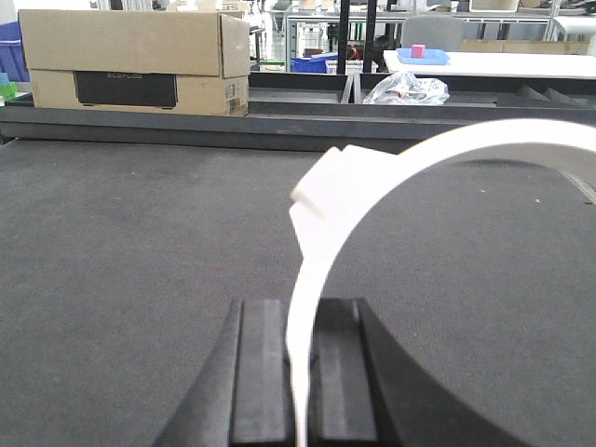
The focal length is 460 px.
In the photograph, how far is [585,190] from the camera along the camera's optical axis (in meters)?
0.873

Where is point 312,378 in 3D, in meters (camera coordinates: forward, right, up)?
(0.084, 0.003, -0.031)

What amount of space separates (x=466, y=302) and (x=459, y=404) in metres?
0.557

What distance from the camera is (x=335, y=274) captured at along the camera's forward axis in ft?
2.130

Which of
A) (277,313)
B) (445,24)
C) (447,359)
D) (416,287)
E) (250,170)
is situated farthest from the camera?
(445,24)

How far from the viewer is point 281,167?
98.9cm

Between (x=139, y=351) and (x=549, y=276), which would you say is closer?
(x=139, y=351)

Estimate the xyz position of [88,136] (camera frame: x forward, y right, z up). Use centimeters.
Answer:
(111.5, -50.2, 17.8)

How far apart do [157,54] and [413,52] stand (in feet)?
5.148

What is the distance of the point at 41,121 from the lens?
3.615 feet

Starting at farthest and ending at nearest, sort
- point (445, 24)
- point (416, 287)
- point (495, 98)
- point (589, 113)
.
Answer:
point (445, 24) → point (495, 98) → point (589, 113) → point (416, 287)

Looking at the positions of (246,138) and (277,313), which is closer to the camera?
(277,313)

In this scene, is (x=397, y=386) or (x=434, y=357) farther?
(x=434, y=357)

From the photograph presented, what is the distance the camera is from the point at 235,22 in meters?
1.057

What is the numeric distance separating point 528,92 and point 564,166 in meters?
1.892

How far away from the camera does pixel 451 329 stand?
21.57 inches

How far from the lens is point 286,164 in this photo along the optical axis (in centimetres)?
100.4

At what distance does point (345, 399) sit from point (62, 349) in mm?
535

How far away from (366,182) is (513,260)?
63.1cm

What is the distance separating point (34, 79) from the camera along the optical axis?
1.086 m

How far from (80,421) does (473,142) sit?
0.463 meters

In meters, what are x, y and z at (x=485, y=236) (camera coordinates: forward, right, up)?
(0.736, 0.300, -0.041)

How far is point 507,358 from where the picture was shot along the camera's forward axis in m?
0.507
